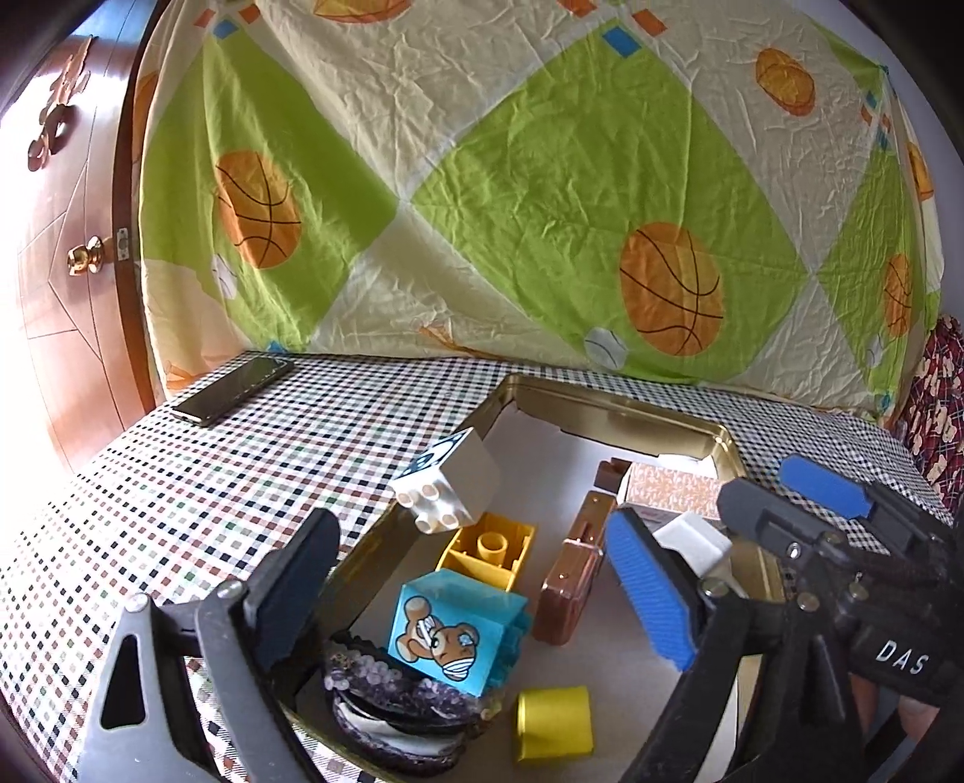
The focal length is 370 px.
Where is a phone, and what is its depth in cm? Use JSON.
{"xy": [232, 389], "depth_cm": 35.3}
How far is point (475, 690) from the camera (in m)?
0.098
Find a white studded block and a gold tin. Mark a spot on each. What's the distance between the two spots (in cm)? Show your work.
White studded block: at (449, 482), depth ≈ 15.1 cm
Gold tin: at (615, 410), depth ≈ 28.8 cm
Offset in the image plane ≈ 13.1 cm
Depth offset = 28.8 - 15.1 = 13.7 cm
Total distance = sqrt(offset in the image plane^2 + depth offset^2) = sqrt(13.1^2 + 13.7^2) = 19.0 cm
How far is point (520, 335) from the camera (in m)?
0.443
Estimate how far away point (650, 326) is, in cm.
39.3
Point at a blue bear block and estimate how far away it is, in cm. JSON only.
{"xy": [443, 639], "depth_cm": 10.5}
